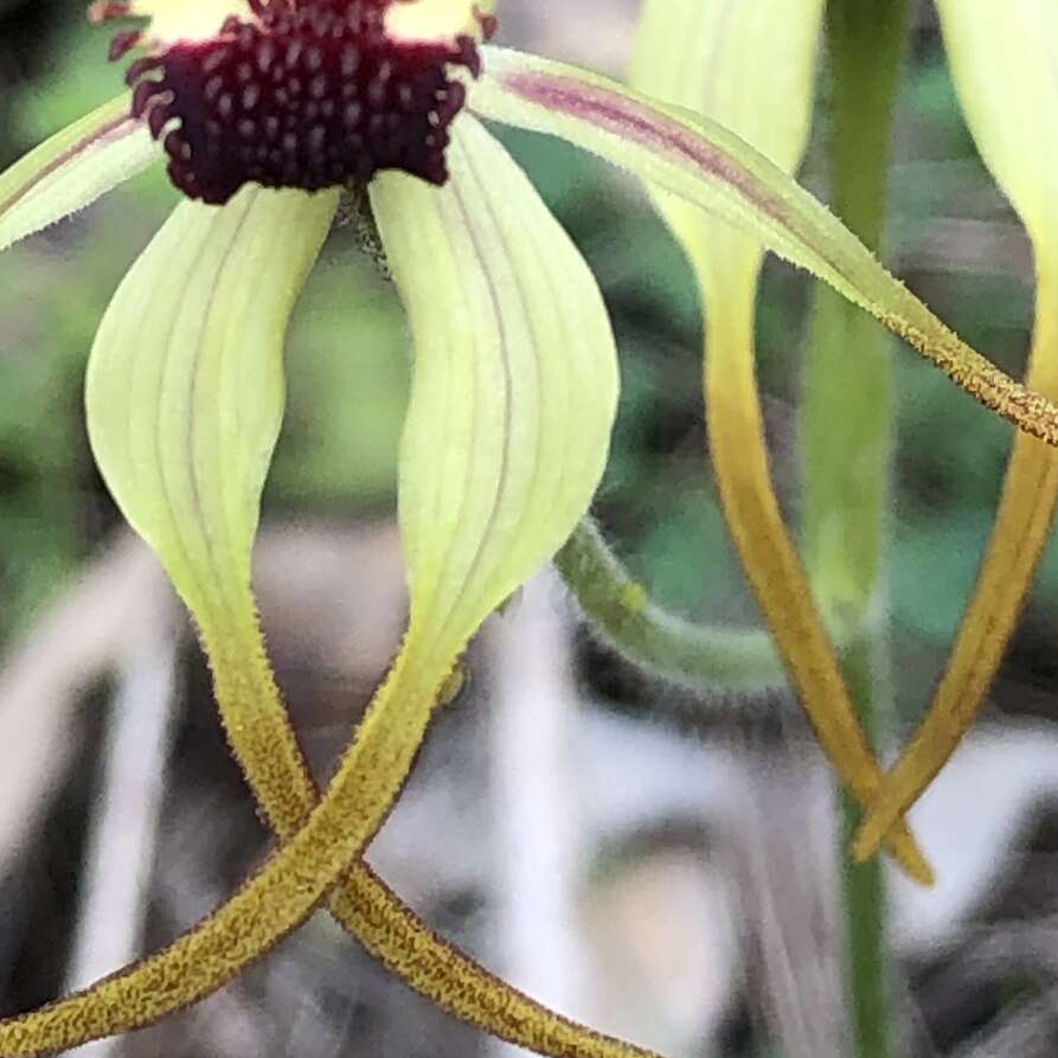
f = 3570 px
proximity winner pixel (x=358, y=399) vs the yellow sepal near (x=764, y=98):
yellow sepal near (x=764, y=98)
proximity winner pixel (x=42, y=300) vs the dark maroon labellum near (x=306, y=83):
dark maroon labellum near (x=306, y=83)
distance camera to pixel (x=233, y=460) (cm):
12.8
the green flower stem near (x=660, y=624) depth (from camera) (cm):
13.8
